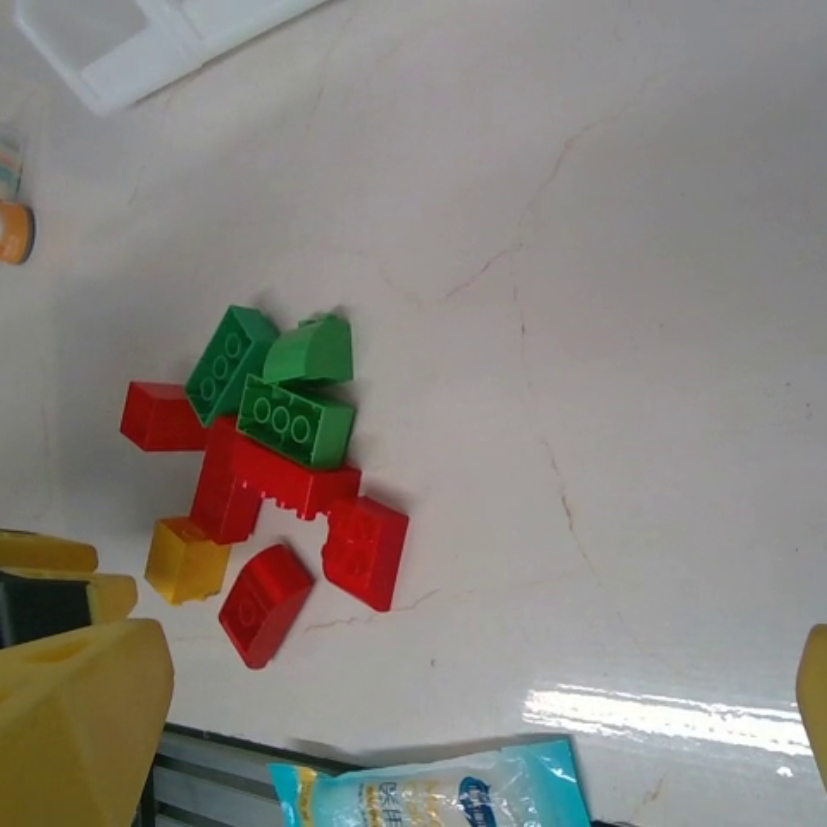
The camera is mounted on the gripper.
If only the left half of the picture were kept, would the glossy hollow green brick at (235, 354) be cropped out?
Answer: No.
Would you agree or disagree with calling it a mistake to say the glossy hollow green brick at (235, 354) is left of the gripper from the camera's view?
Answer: Disagree.
